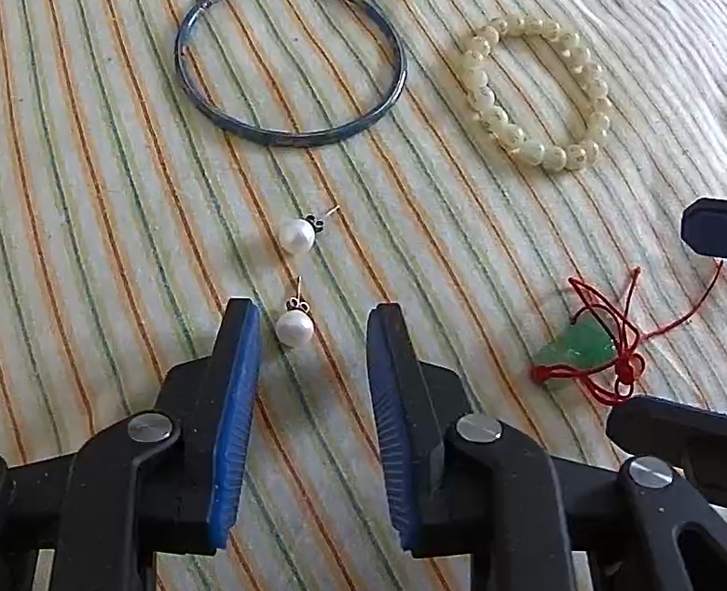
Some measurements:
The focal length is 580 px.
The estimated depth of the spot at (319, 114) from the camera is fifteen centimetres.
Of the spot at (399, 370) and the spot at (114, 567), the shallower in depth is the spot at (114, 567).
The distance from the camera to the spot at (78, 474) comes out to seven centimetres.
The distance separating the spot at (399, 370) and the spot at (114, 567) is roughly six centimetres.
The depth of the spot at (288, 185) is fifteen centimetres.
The camera is separated from the spot at (378, 54) by seventeen centimetres.
